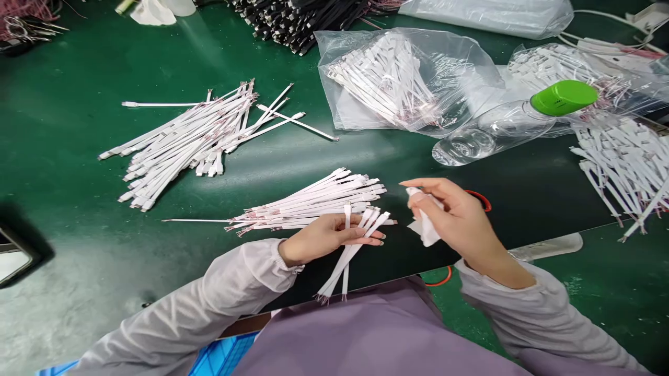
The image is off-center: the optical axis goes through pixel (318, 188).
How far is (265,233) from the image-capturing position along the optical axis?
265mm

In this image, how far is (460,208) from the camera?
182mm

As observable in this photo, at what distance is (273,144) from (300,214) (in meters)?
0.183

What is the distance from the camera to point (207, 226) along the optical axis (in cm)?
27.0

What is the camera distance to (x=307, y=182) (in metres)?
0.294

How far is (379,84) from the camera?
0.303 meters

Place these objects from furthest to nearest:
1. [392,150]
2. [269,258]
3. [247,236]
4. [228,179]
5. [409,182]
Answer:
1. [392,150]
2. [228,179]
3. [247,236]
4. [409,182]
5. [269,258]

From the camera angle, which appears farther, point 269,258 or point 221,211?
point 221,211

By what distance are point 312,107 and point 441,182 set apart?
0.301 m

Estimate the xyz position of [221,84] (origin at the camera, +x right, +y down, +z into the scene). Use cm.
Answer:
(-20.6, -29.1, 35.0)

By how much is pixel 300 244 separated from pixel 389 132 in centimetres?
32.9

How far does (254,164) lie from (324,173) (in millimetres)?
129

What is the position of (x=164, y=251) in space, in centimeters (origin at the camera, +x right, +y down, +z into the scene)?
(-24.4, 13.3, 26.1)

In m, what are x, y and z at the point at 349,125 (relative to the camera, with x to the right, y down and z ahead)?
(0.059, -0.157, 0.315)

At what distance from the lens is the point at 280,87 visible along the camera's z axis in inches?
13.90

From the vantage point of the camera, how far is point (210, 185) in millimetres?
290

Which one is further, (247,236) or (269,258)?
(247,236)

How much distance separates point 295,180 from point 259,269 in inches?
6.98

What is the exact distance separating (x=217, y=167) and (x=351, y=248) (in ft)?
0.940

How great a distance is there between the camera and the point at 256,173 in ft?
0.973

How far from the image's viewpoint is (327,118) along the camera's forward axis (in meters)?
0.335

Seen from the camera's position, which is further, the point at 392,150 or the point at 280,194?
the point at 392,150

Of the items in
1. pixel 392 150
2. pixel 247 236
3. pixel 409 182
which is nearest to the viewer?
pixel 409 182
